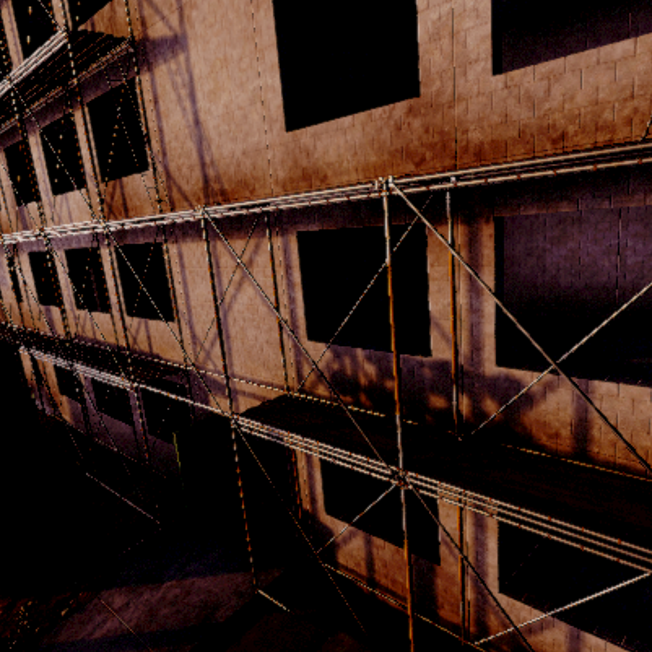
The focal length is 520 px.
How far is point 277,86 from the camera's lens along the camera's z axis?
383 inches

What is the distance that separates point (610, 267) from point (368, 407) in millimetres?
8346

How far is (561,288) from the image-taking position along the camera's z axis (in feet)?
49.1

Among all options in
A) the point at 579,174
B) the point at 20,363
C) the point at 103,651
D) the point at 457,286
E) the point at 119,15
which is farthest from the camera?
the point at 20,363

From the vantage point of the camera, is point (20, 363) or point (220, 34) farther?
point (20, 363)

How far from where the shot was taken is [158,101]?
12349mm

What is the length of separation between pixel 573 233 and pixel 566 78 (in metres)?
8.76

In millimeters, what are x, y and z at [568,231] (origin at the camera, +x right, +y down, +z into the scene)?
(6500, -2521, 14548)

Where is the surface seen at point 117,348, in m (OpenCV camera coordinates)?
(-6.75, 0.75, 16.44)

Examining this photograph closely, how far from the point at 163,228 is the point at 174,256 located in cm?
76

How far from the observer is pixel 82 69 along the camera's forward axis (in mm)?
13705

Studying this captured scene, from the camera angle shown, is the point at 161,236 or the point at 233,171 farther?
the point at 161,236

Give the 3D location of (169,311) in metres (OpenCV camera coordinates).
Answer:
(-5.38, -0.49, 17.60)

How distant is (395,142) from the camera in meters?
8.30

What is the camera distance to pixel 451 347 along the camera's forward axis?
841 centimetres

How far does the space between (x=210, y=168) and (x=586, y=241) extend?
9.91 meters

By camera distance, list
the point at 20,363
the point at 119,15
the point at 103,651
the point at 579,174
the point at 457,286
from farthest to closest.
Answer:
the point at 20,363 → the point at 119,15 → the point at 103,651 → the point at 457,286 → the point at 579,174

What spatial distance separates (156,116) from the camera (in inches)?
493

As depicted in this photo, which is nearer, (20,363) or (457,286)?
(457,286)

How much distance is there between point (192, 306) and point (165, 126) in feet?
14.3

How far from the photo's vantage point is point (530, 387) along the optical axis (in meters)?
7.47

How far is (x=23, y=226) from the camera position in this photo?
20.6 m

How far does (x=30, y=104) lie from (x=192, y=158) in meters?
8.57
